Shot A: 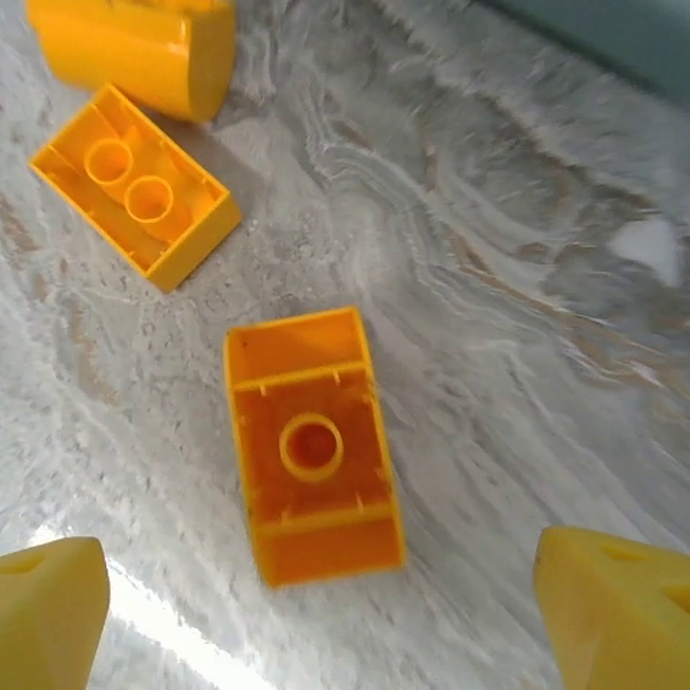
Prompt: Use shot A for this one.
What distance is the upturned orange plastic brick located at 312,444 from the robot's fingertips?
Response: About 3.3 cm

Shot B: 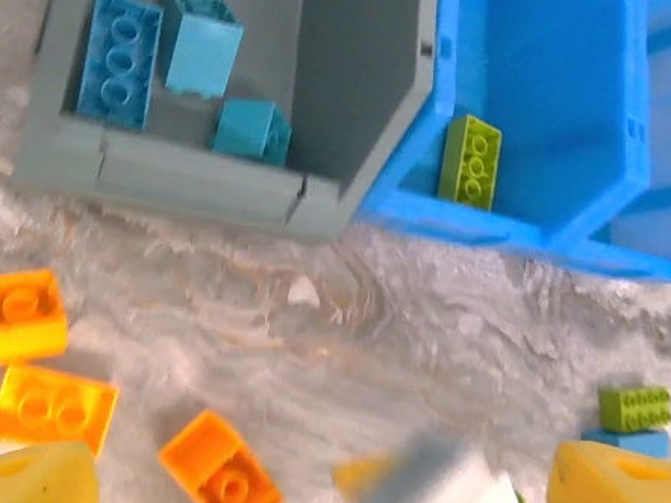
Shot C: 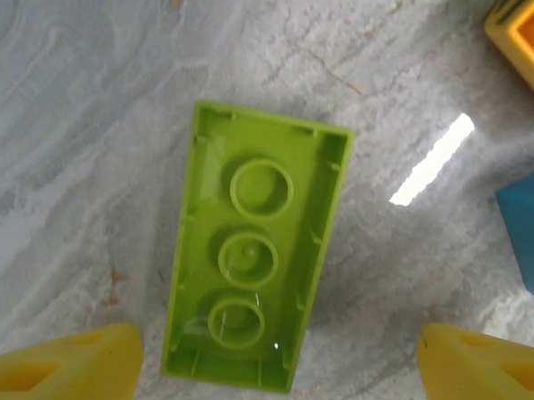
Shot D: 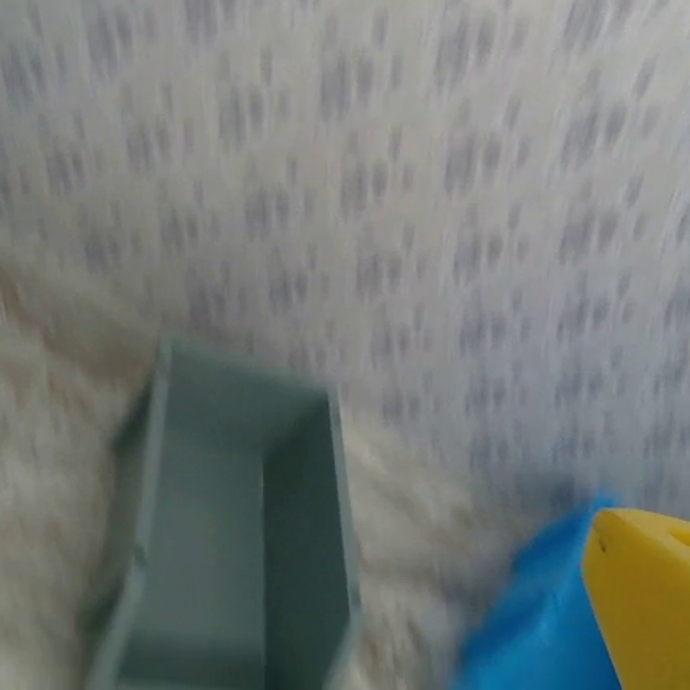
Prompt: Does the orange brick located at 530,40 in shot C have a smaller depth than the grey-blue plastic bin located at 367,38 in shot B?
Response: Yes

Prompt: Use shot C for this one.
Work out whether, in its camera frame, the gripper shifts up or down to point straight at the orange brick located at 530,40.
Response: Up

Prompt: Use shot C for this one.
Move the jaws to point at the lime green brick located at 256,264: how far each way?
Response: Left: 0.5 cm / up: 2.5 cm

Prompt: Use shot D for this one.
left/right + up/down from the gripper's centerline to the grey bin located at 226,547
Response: Left: 3.6 cm / down: 31.3 cm

